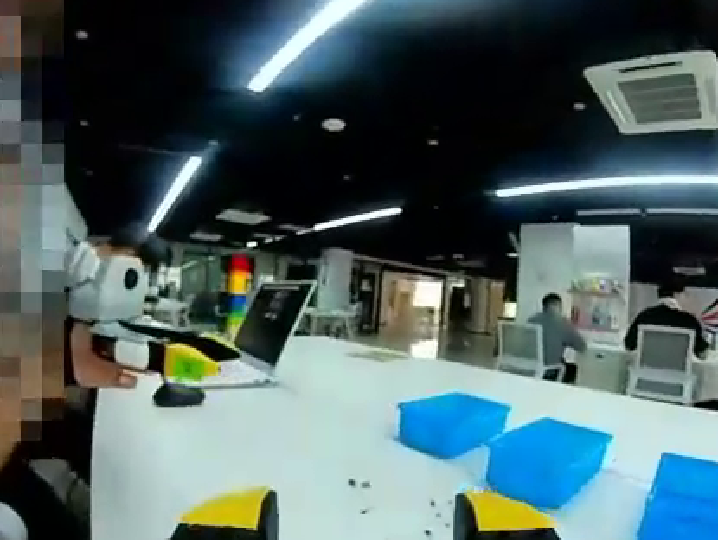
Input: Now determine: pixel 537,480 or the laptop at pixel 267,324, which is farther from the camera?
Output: The laptop at pixel 267,324 is more distant.
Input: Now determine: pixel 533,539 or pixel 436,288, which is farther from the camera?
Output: Pixel 436,288 is more distant.
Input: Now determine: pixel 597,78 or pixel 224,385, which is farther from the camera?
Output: Pixel 597,78 is more distant.
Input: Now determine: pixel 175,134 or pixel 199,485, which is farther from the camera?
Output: Pixel 175,134 is more distant.
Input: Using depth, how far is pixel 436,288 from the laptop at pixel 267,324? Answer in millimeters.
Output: Around 3927 millimetres.
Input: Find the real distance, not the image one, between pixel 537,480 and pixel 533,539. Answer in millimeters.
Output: About 336 millimetres.
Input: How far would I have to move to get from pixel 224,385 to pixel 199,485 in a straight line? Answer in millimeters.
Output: approx 429 millimetres
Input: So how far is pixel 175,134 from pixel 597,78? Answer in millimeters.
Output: Around 3806 millimetres.
